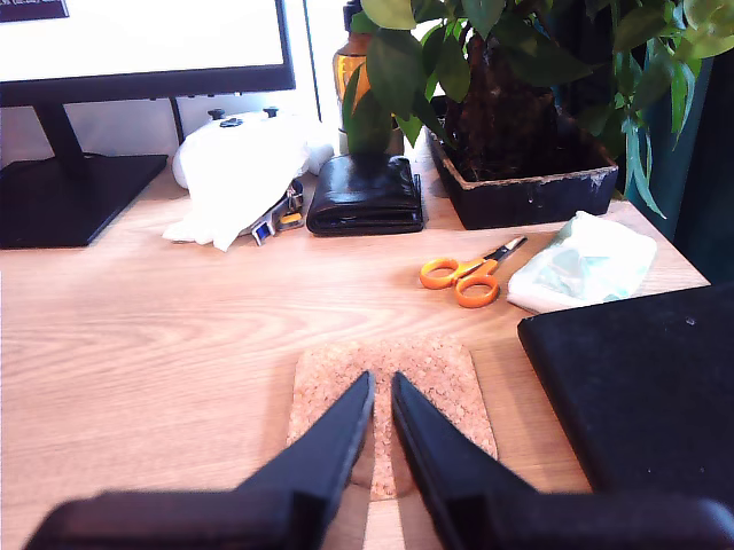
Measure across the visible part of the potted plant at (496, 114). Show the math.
True span ≈ 27.6 cm
Edges: (343, 114), (687, 114)
Apparent span = 687 - 343 = 344 px
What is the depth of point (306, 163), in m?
0.476
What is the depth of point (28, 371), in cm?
32.2
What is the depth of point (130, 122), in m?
0.590
